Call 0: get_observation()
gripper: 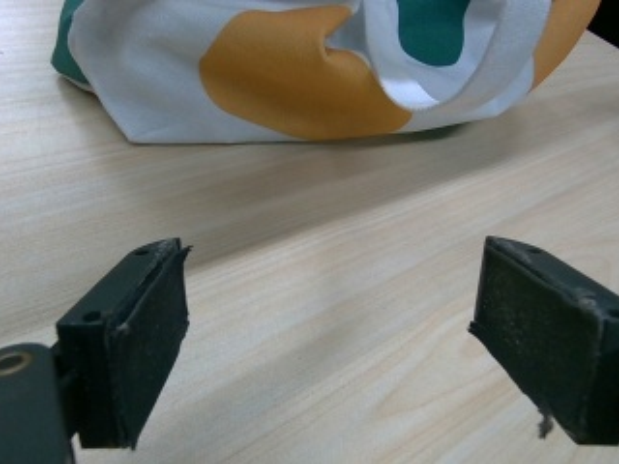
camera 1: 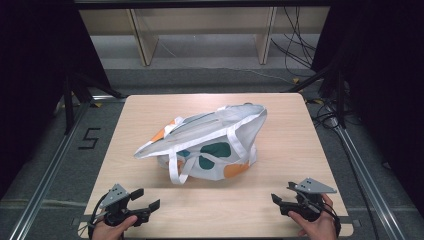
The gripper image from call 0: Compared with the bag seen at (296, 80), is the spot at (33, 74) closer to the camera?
no
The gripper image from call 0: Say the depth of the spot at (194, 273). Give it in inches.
I'd estimate 6.5 inches.
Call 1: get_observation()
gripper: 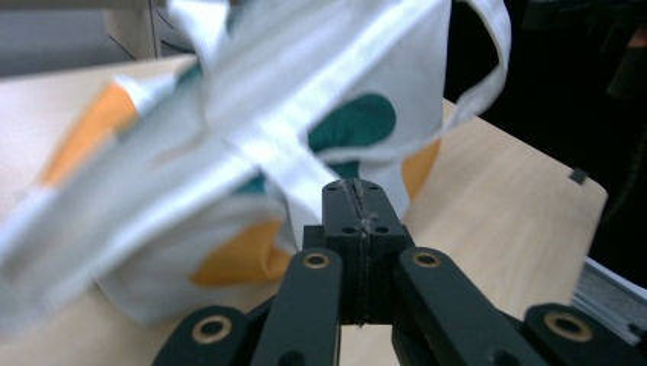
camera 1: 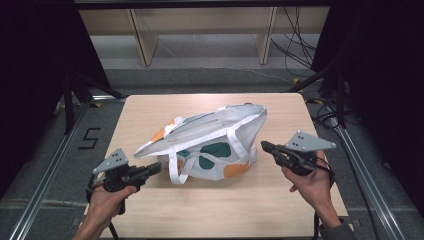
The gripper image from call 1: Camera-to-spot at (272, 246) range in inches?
Roughly 8.3 inches from the viewpoint.
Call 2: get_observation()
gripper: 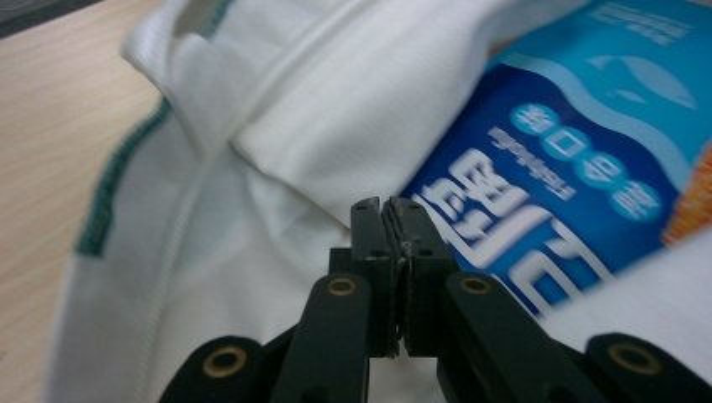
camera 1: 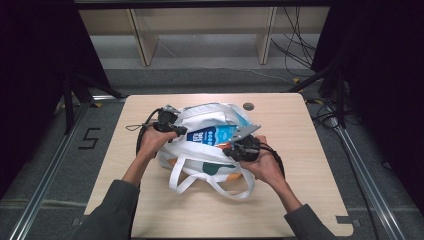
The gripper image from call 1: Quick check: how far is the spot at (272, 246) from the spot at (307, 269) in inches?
They're about 5.9 inches apart.
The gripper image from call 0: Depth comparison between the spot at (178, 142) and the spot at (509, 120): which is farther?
It would be the spot at (509, 120).
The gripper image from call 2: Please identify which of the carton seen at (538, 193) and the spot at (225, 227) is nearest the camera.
The carton seen at (538, 193) is nearer the lens.
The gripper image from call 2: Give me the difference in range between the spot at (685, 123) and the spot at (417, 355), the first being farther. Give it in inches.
Something like 2.4 inches.
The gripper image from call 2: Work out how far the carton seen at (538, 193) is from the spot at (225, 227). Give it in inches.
roughly 5.7 inches
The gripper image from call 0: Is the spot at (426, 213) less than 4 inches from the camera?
no
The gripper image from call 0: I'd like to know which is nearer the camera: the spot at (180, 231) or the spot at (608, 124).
The spot at (180, 231) sits closer.
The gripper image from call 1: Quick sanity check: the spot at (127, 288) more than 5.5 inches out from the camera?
yes
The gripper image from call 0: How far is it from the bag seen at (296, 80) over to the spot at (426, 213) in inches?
I'd say 3.9 inches.
